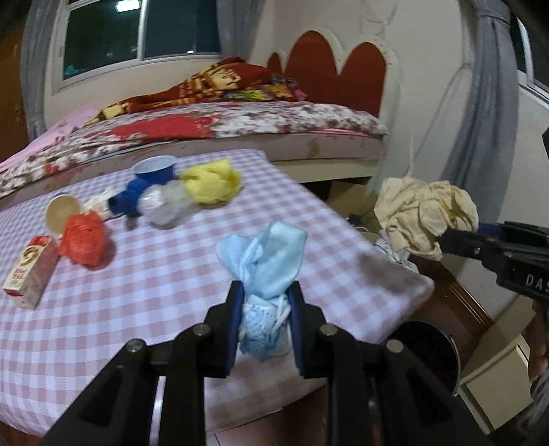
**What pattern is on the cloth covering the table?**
Checks in pale colours

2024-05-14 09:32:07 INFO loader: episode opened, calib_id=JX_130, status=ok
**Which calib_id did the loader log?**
JX_130

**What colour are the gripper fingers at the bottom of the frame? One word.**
Black

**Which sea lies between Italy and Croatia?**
The Adriatic Sea lies between Italy and Croatia.

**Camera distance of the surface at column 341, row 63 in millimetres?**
About 985mm.

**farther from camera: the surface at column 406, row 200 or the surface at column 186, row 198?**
The surface at column 186, row 198.

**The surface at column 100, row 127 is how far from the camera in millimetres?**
About 596mm.

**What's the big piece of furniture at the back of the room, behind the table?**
It's a bed with a patterned cover.

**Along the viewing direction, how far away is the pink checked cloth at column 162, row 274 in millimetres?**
About 211mm.

